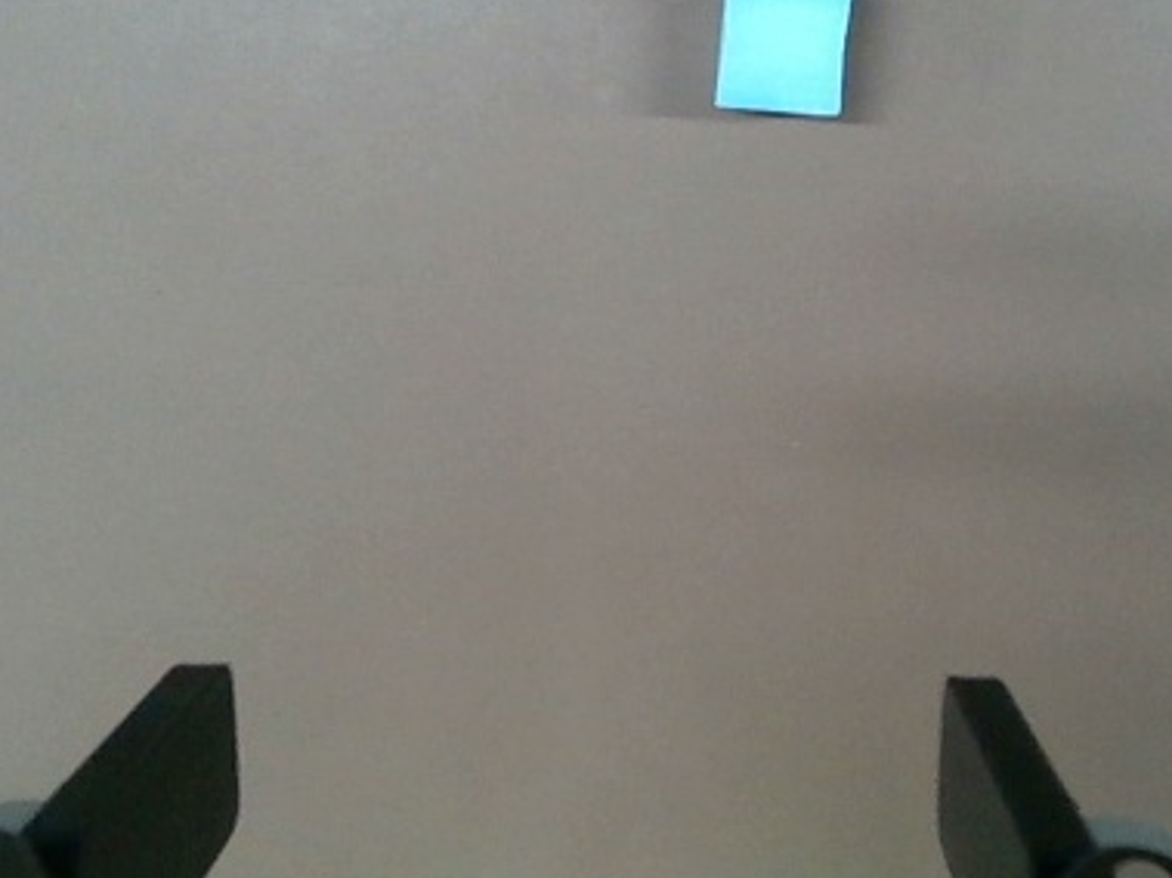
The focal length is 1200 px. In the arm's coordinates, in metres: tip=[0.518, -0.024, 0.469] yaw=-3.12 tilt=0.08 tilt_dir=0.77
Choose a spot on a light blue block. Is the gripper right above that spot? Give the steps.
Light blue block: at (783, 54)
Where the gripper would land: (697, 284)
Gap right in the image ≈ 0.043 m
Gap up in the image ≈ 0.115 m
Image right, in the arm's axes = (cos(yaw), sin(yaw)) = (cos(-3.12), sin(-3.12)) = (-1.000, -0.022)
Image up, in the arm's axes = (-sin(yaw), cos(yaw)) = (0.022, -1.000)
Move = gap right × image right + gap up × image up = 0.043 × (-1.000, -0.022) + 0.115 × (0.022, -1.000) = (-0.040, -0.116) m
Target = tip + move = (0.518, -0.024) + (-0.040, -0.116) = (0.478, -0.140) m
Distance to move = √((-0.040)² + (-0.116)²) = 0.123 m
Lined up (within 0.02 m)? 0.123 ≥ 0.02, so no
